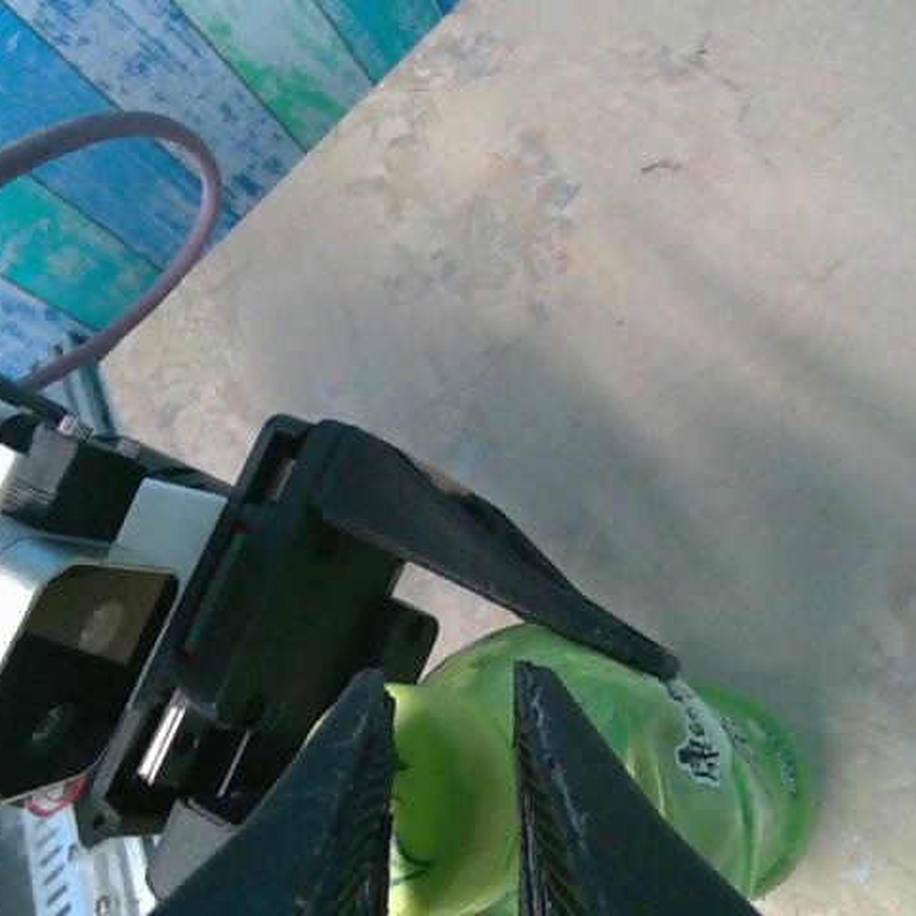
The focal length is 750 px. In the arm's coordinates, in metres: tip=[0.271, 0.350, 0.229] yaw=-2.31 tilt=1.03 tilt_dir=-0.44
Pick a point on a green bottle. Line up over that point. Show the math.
Green bottle: pixel (714, 762)
Where the gripper would land: (478, 715)
Error right in the image ≈ 0.020 m
Error up in the image ≈ -0.003 m
Image right, in the arm's axes = (cos(yaw), sin(yaw)) = (cos(-2.31), sin(-2.31)) = (-0.674, -0.739)
Image up, in the arm's axes = (-sin(yaw), cos(yaw)) = (0.739, -0.674)
Move = error right × image right + error up × image up = 0.020 × (-0.674, -0.739) + (-0.003) × (0.739, -0.674) = (-0.016, -0.013) m
Target = tip + move = (0.271, 0.350) + (-0.016, -0.013) = (0.255, 0.337) m
Length of the move = √((-0.016)² + (-0.013)²) = 0.021 m
Lined up before the move (within 0.02 m)? 0.021 ≥ 0.02, so no
